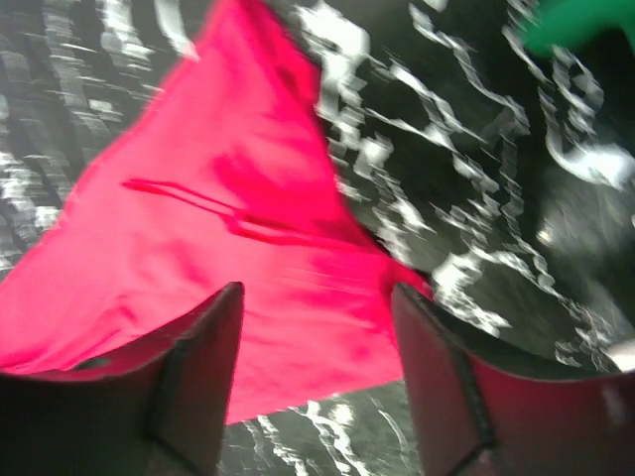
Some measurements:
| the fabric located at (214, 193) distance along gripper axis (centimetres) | 9.8 |
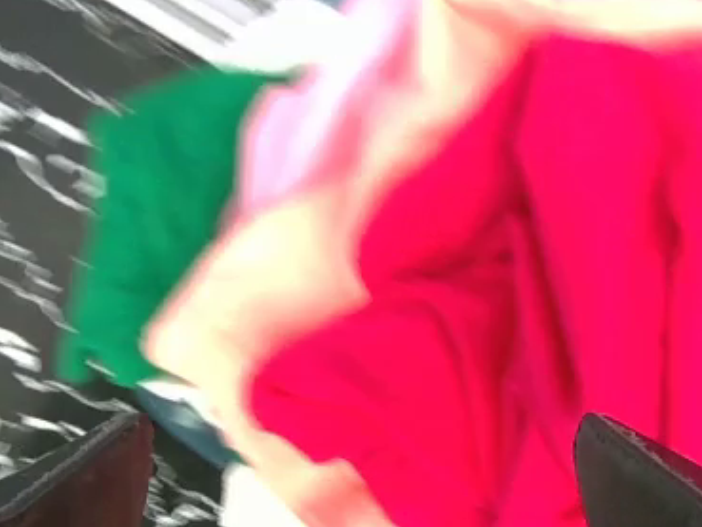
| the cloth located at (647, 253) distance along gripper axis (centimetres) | 8.1 |
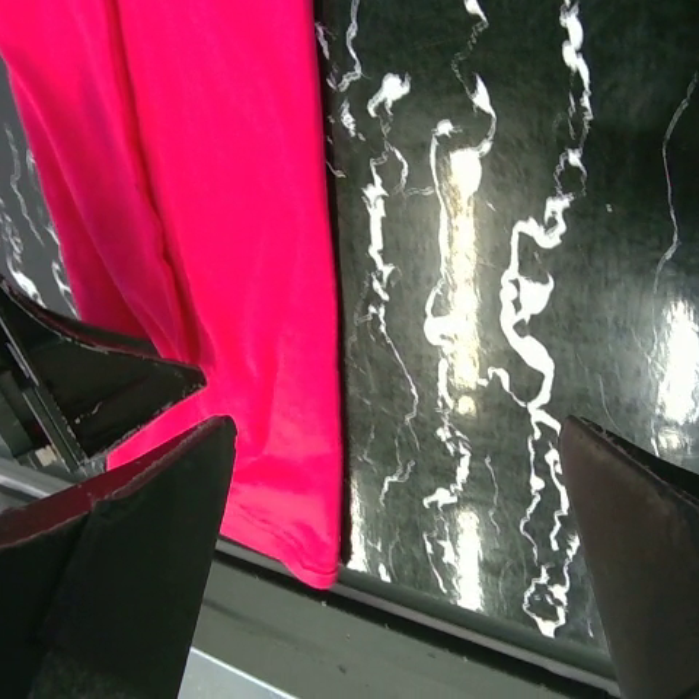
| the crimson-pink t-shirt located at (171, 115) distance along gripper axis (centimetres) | 20.7 |
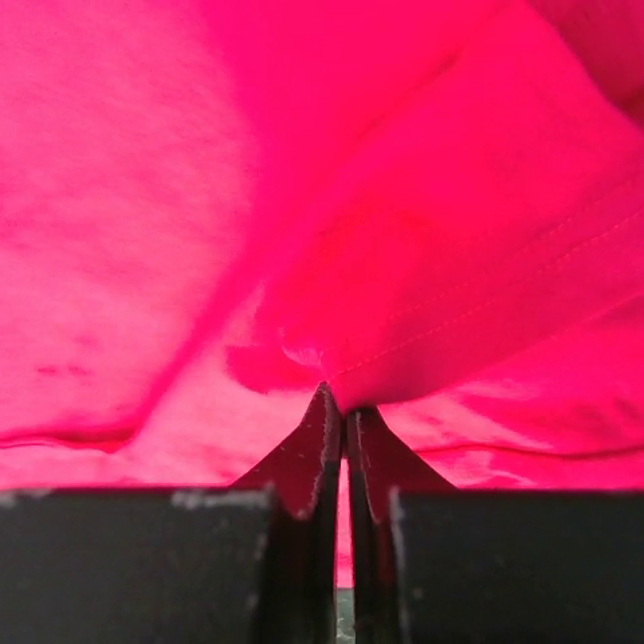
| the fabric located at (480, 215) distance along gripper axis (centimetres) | 1.7 |
